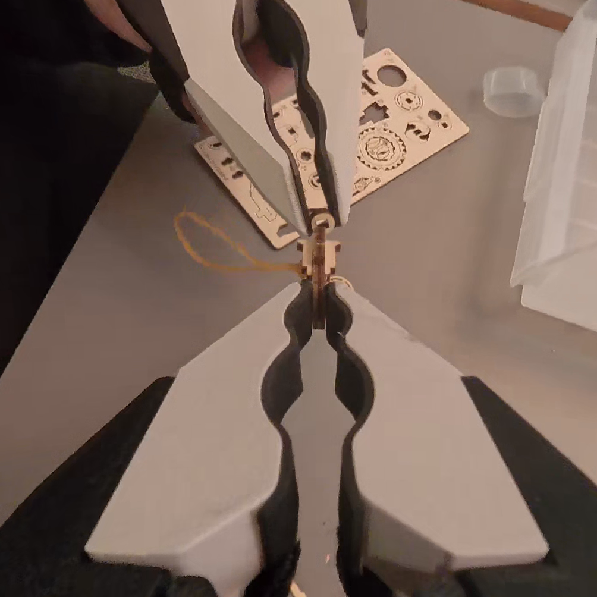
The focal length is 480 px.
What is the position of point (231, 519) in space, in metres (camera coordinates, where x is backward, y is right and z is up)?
(-0.066, -0.009, -0.031)

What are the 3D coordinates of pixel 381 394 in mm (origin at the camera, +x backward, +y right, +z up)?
(-89, 16, -19)

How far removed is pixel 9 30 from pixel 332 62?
204 mm

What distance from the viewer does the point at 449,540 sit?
0.062 meters

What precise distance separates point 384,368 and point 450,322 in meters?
0.200

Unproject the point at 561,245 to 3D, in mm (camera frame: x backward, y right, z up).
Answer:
(-250, 140, 27)

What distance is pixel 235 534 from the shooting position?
0.065 meters

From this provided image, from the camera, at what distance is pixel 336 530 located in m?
0.230

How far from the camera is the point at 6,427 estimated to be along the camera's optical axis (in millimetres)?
242

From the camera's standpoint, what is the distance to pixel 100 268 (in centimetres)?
28.0

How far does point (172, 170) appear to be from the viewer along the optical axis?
1.019 feet

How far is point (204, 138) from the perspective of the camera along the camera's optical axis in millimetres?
317

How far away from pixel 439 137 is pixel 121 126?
220 mm

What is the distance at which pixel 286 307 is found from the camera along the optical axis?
4.64 inches

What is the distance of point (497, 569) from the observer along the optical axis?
0.194 ft
